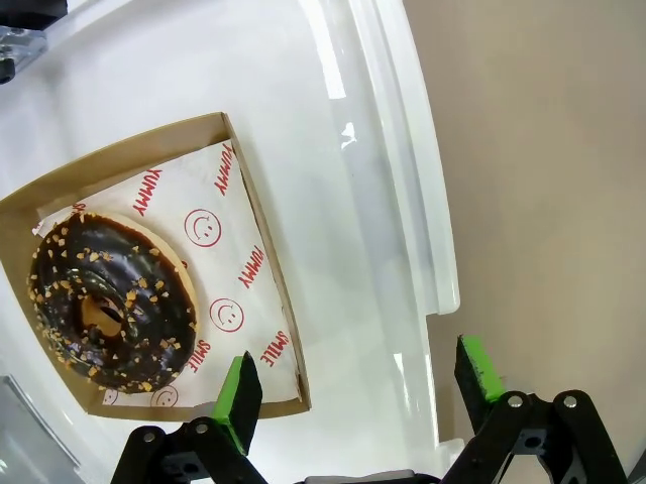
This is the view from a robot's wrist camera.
camera depth of the spot at (240, 180):
0.148 m
the spot at (410, 167) depth from viewpoint:
0.132 m
more remote of the spot at (392, 156) and the spot at (630, 227):
the spot at (630, 227)
